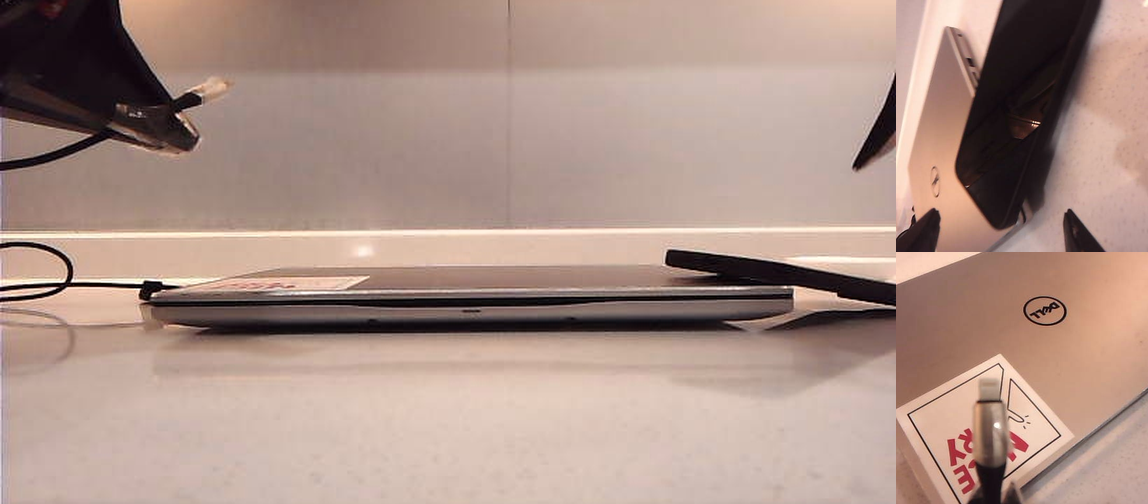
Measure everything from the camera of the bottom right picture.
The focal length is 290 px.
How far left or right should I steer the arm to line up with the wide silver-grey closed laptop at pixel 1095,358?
Right: 6.6 cm

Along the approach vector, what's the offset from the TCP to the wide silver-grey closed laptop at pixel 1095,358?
15.1 cm

